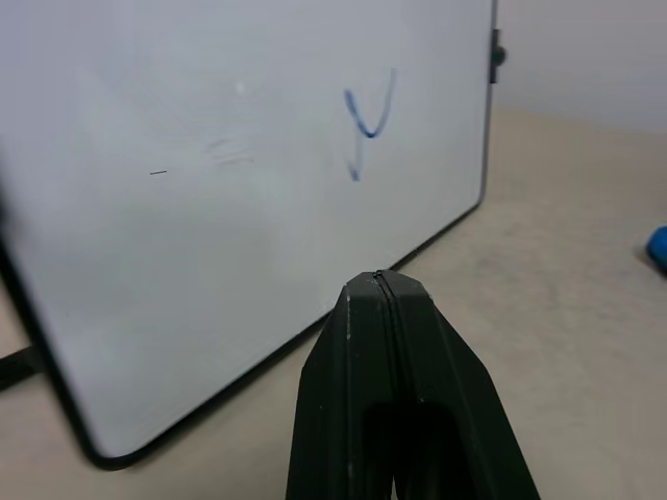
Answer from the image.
Query: what's the gap in depth from point column 367, row 327 to point column 130, row 90
Answer in a sentence.
Result: Point column 130, row 90 is 4.4 cm farther back.
Query: what's the gap in depth from point column 134, row 429 to point column 260, row 352
Answer in a sentence.
Result: Point column 260, row 352 is 3.8 cm farther back.
Query: what's the gap in depth from point column 139, row 16 to the squiggle at column 370, row 135
Answer in a sentence.
Result: The squiggle at column 370, row 135 is 8.7 cm farther back.
Query: For this image, determine the depth of point column 180, row 189. Answer in a sentence.
Result: It's about 13.0 cm away.
Query: quick q: point column 147, row 453 under 30 cm from the cam? Write 1 for yes and 0 for no.
Result: 1
Query: How far from point column 130, row 90 is the squiggle at column 370, row 135? Answer in a sentence.
Result: I'd say 11.3 cm.
